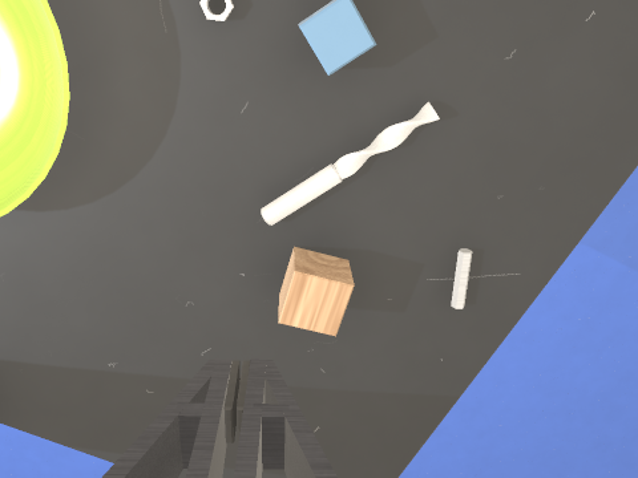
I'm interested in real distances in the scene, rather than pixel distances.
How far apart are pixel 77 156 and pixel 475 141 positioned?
9.83 inches

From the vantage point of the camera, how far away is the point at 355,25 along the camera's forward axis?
0.973 feet

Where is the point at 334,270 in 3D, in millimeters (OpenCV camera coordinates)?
(10, 20, 361)

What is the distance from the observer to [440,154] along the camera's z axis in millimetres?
358

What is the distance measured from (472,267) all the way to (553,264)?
0.183ft

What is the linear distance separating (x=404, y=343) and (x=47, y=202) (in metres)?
0.265

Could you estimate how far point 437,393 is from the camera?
0.433 metres

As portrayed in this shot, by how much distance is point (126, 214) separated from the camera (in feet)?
1.191

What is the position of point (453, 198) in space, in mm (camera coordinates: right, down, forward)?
(88, -27, 370)

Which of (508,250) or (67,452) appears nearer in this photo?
(508,250)

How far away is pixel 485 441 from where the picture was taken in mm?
1629

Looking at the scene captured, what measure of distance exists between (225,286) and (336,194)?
0.101m

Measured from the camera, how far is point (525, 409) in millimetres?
1589

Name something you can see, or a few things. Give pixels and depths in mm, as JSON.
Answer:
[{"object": "block", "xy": [315, 291], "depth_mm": 349}, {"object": "nut", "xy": [212, 15], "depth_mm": 311}, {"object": "cube", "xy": [336, 35], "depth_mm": 298}]

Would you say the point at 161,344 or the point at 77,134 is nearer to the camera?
the point at 77,134

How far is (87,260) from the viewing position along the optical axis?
37.4 cm

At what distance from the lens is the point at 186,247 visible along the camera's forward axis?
0.374 m

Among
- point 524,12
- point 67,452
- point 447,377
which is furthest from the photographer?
point 67,452
